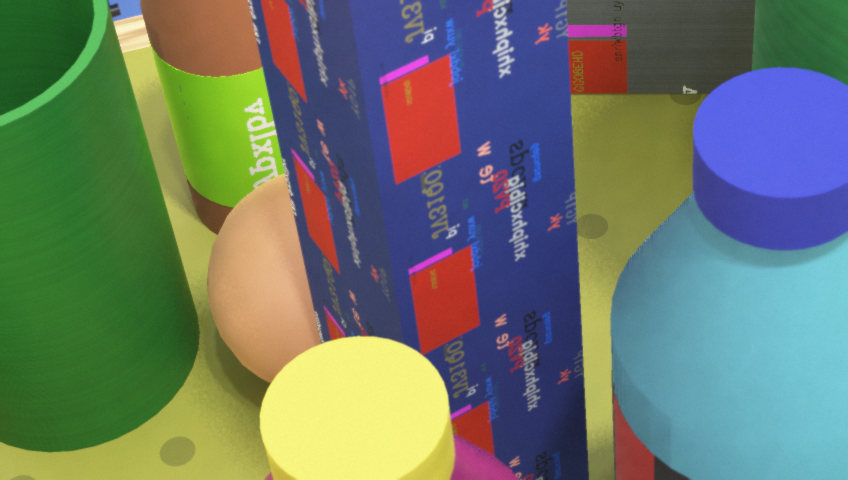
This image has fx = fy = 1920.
1. Depth of the surface at <160, 295> from the viewer (centimeters)? Answer in a sentence.
It's roughly 47.3 cm from the lens.
2. Tell me the distance from the viewpoint to the surface at <246, 50>. Measure in centimeters. Tell me briefly.
Around 47.5 cm.
3. Say which is more distant from the camera: the surface at <580, 81> or the surface at <89, 171>. Answer in a sentence.
The surface at <580, 81> is more distant.
4. How far apart are the surface at <246, 50> and the surface at <422, 430> in real space, point to point (centimeters)? Answer in a sentence.
That's roughly 19.5 cm.
5. Less than 20 cm between the lens and the surface at <542, 171>? True or false?
False.
6. closer one? the surface at <83, 423> / the surface at <422, 430>
Answer in a sentence.
The nearer one is the surface at <422, 430>.
7. Compute the norm of the vector from the surface at <580, 81> to the surface at <542, 171>. Measure in centimeters. Answer in a sentence.
The distance is about 18.9 cm.
